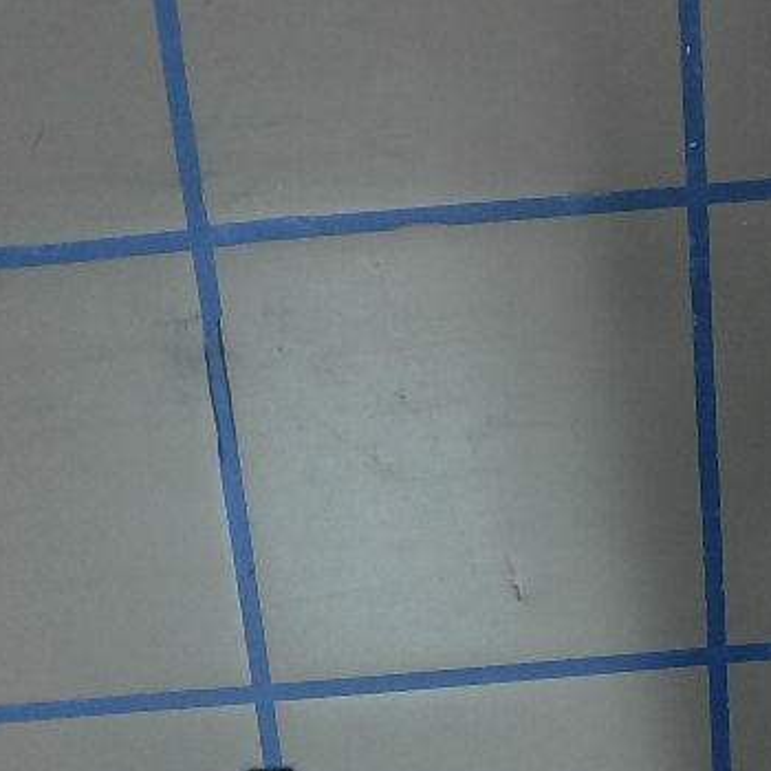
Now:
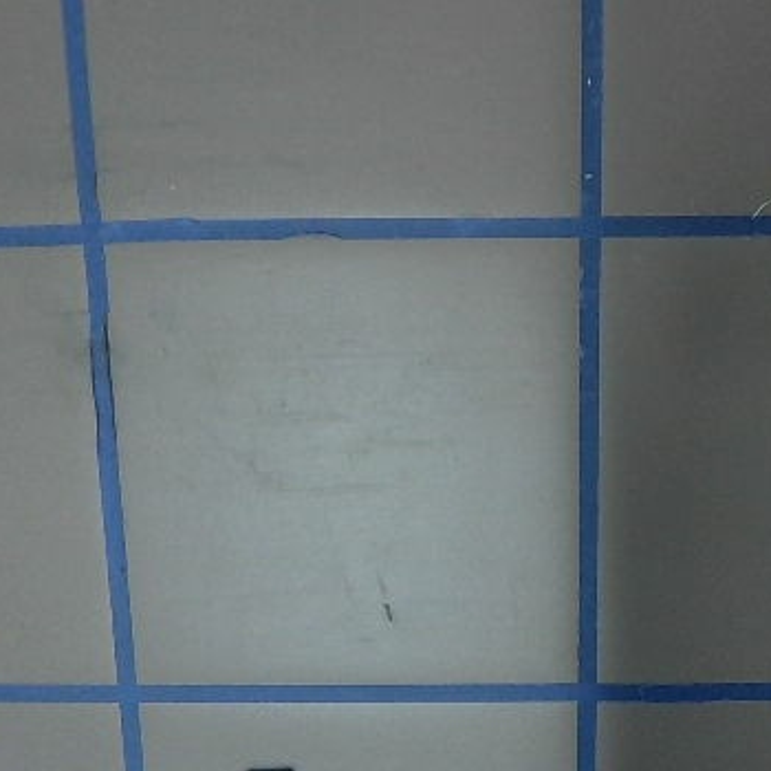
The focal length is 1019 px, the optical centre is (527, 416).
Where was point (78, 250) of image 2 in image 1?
[186, 256]
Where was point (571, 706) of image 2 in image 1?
[701, 670]
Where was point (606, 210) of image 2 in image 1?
[712, 177]
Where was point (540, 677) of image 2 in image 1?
[669, 644]
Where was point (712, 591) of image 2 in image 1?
out of view
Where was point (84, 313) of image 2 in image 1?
[197, 319]
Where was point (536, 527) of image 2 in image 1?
[658, 497]
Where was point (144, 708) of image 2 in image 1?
[279, 706]
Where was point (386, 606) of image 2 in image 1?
[515, 587]
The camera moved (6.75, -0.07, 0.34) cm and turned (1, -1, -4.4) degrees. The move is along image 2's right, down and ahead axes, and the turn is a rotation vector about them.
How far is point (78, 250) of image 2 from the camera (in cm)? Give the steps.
Same point in image 1: (186, 256)
Lens distortion: small
Corrected for the turn = (186, 256) rotated by (-1, 1, 4.4) degrees = (219, 250)
Disparity in x = 219 − 78 = 141 px
Pixels from centre = 219 − 527 = -308 px
Depth = (focal length × move right − pixels from centre × move ahead) ÷ disparity = (1019 × 6.75 − (-308) × 0.34) ÷ 141 = (6878.25 − (-104.72)) ÷ 141 = 6982.97 ÷ 141 = 49.5 cm
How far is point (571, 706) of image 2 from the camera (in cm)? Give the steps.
Same point in image 1: (701, 670)
Lens distortion: small
Corrected for the turn = (701, 670) rotated by (-1, 1, 4.4) degrees = (699, 703)
Disparity in x = 699 − 571 = 128 px
Pixels from centre = 699 − 527 = 172 px
Depth = (focal length × move right − pixels from centre × move ahead) ÷ disparity = (1019 × 6.75 − 172 × 0.34) ÷ 128 = (6878.25 − 58.48) ÷ 128 = 6819.77 ÷ 128 = 53.3 cm
